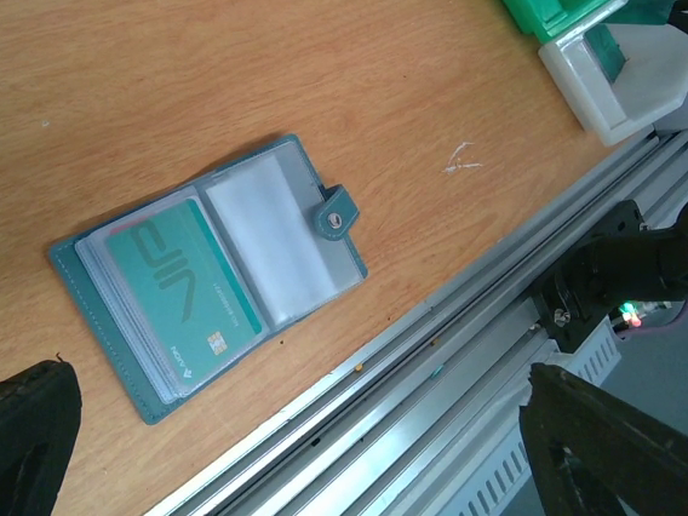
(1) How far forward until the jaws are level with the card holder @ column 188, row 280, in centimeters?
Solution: 14.0 centimeters
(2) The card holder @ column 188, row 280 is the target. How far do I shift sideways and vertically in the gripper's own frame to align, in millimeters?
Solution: 60 millimeters left / 65 millimeters down
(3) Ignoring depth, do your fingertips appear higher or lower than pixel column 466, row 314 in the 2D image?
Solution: Lower
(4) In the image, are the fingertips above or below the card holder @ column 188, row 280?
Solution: Below
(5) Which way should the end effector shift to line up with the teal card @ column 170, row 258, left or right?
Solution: Left
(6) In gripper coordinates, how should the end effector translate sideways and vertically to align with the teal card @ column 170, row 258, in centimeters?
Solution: 6.9 centimeters left / 5.3 centimeters down
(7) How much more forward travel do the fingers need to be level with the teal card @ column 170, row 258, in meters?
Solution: 0.142 meters
